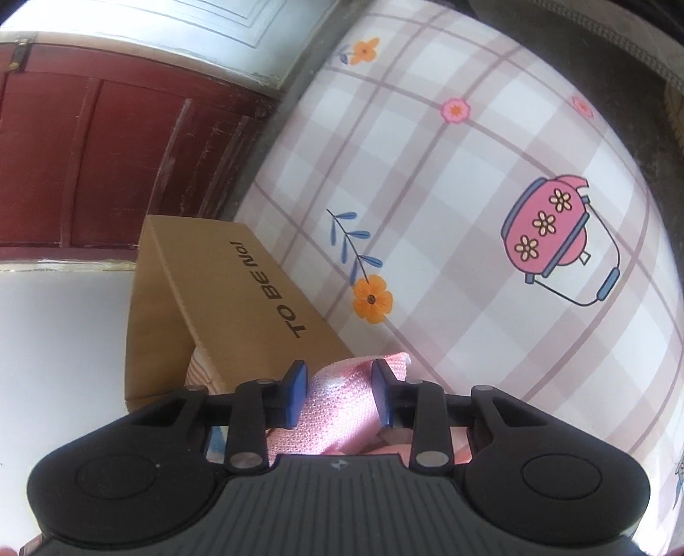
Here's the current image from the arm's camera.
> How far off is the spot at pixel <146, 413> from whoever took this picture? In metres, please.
0.067 meters
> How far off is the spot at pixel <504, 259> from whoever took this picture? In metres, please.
0.160 meters
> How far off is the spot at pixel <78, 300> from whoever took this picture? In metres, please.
0.874 meters
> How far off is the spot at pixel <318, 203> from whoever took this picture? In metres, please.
0.257 meters
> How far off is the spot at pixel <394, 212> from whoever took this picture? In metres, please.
0.209 meters
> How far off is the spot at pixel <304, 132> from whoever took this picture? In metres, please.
0.267 meters
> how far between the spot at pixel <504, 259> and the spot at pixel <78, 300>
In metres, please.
1.265 meters
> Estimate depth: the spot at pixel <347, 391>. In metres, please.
0.129 meters
